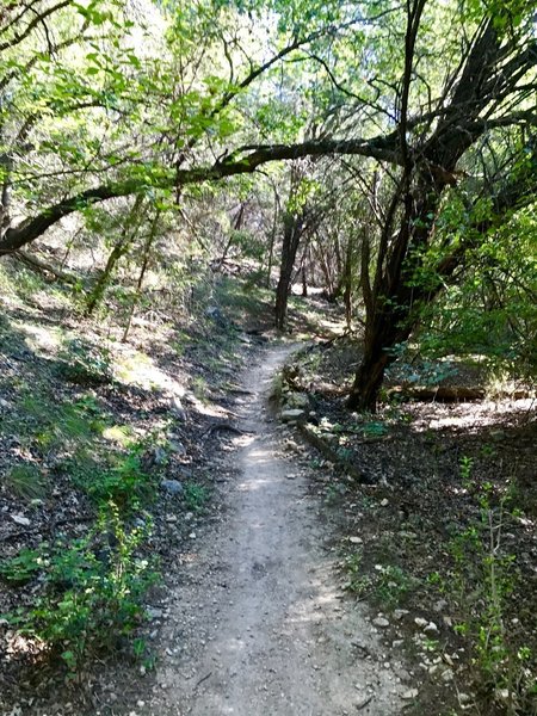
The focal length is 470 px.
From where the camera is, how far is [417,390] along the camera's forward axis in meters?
9.53

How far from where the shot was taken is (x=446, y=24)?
27.0 feet

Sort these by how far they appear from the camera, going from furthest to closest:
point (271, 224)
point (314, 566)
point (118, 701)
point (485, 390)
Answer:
point (271, 224)
point (485, 390)
point (314, 566)
point (118, 701)

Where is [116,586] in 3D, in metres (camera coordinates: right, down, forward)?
(-1.11, 1.67, 3.43)

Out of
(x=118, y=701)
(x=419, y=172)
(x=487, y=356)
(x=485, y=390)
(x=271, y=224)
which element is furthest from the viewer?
(x=271, y=224)

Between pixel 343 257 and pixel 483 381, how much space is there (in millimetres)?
17498

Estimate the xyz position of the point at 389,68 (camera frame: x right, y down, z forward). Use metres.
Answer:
(2.11, -5.03, 8.16)

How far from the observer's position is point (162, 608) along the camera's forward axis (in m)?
3.85

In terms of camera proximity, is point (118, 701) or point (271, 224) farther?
point (271, 224)

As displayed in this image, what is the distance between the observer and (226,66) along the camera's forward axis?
34.4 ft

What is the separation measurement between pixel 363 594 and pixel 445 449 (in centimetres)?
355

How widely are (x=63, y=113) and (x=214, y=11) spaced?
4.24 m

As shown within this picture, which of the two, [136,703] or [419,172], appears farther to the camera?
[419,172]

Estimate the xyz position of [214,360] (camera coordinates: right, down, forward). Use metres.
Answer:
(-1.49, 0.08, 12.92)

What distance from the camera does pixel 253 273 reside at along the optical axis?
25.1 meters

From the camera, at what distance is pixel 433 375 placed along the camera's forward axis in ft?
18.9

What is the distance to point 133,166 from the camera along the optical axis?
14.8ft

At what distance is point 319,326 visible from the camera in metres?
22.5

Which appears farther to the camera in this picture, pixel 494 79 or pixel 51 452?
pixel 494 79

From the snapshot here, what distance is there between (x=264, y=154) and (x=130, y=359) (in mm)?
4767

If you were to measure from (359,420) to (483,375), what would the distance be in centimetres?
339

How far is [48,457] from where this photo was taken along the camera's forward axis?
507 centimetres

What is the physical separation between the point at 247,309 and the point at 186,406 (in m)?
12.8
